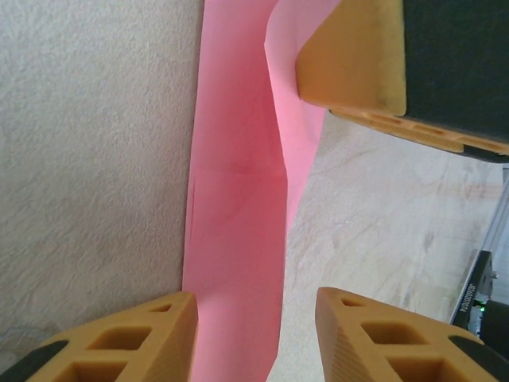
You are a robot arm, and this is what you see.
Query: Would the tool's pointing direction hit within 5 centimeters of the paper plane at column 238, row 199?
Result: yes
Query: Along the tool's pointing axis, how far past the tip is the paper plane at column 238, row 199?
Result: 0.029 meters
